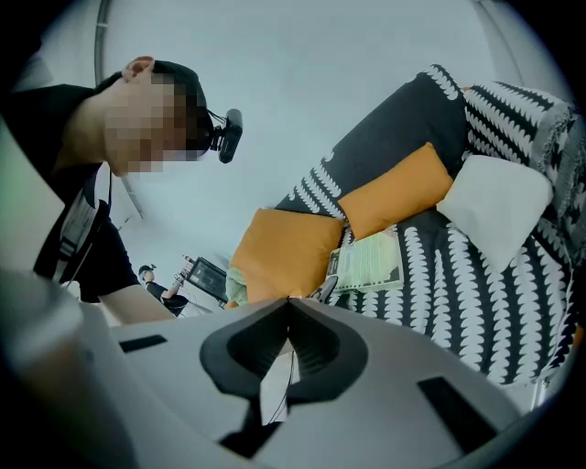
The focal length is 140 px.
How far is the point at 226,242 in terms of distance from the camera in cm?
150.4

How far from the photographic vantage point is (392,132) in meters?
0.32

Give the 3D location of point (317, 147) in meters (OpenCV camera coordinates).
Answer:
(0.100, -0.339, 0.497)

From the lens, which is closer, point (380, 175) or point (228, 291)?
point (380, 175)

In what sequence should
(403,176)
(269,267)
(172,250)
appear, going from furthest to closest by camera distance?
1. (172,250)
2. (269,267)
3. (403,176)

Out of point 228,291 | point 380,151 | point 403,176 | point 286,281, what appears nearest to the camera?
point 403,176

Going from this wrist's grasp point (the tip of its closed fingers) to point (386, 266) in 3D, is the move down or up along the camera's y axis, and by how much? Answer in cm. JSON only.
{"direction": "down", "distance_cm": 3.2}

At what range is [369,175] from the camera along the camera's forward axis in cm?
41.9

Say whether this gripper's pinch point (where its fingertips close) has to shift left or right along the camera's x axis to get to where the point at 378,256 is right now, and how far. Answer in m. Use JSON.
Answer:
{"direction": "right", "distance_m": 0.242}

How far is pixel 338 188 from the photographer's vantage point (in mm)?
516

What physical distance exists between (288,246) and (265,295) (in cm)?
27.0

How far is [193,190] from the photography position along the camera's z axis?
99.7 centimetres

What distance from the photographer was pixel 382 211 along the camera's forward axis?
1.201 feet

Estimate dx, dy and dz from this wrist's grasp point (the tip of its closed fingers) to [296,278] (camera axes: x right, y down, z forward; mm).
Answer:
(23, 129, 412)

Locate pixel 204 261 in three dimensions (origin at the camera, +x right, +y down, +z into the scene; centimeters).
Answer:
(-119.8, 40.5, 169.0)

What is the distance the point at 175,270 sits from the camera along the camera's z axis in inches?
88.31

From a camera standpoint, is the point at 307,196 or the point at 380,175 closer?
the point at 380,175

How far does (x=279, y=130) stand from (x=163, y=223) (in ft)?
8.93

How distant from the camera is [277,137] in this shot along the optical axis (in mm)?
516

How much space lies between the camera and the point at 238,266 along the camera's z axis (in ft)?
2.39

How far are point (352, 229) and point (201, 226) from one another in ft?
5.29

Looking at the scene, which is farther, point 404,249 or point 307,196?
point 307,196

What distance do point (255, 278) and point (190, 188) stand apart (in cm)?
95.1

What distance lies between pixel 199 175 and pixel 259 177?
0.52m

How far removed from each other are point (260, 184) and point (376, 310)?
29.56 inches

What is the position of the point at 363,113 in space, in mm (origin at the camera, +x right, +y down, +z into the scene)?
(238, -399, 349)

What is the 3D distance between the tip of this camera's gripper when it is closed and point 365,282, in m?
0.31
